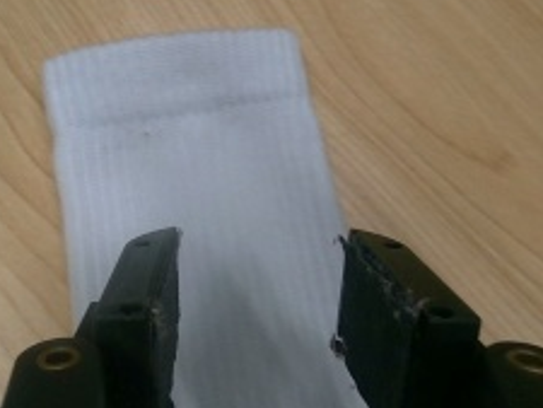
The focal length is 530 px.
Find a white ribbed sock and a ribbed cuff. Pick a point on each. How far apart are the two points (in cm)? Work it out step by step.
White ribbed sock: pixel (187, 133), depth ≈ 14.2 cm
Ribbed cuff: pixel (143, 78), depth ≈ 14.6 cm
Offset across the image ≈ 2.1 cm
Depth offset = 14.6 - 14.2 = 0.4 cm
Distance = √(offset across the image² + depth offset²) = √(2.1² + 0.4²) = 2.1 cm
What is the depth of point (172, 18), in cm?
15.3
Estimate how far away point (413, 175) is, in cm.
14.4
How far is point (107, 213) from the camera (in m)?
0.13
